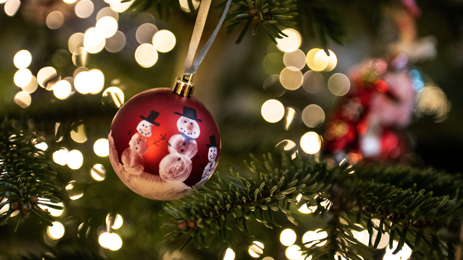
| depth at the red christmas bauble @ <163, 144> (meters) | 0.20 |
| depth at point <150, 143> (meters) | 0.21 |
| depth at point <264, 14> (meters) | 0.21 |
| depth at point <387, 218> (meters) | 0.20 |
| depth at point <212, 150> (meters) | 0.22 |
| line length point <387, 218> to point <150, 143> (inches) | 6 |
